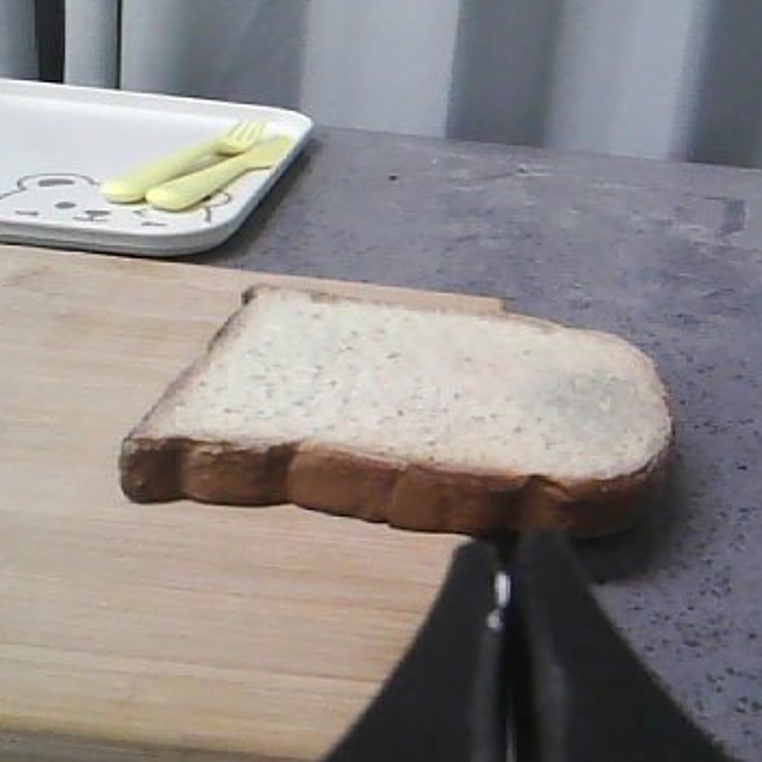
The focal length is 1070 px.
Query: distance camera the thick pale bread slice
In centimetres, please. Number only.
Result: 28.9
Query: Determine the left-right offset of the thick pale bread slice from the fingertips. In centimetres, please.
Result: 2.8 to the left
